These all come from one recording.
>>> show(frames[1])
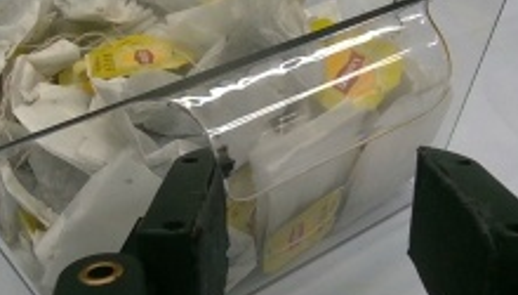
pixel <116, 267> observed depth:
0.071 meters
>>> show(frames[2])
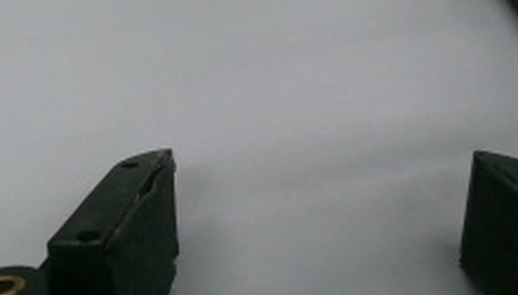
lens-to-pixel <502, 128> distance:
0.115 meters
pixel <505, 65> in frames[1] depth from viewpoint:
0.274 meters
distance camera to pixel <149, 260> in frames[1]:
0.073 meters
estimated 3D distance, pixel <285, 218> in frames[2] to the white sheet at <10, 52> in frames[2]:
0.088 meters
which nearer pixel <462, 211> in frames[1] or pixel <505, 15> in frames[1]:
pixel <462, 211> in frames[1]
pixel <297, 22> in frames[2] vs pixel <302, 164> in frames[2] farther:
pixel <297, 22> in frames[2]
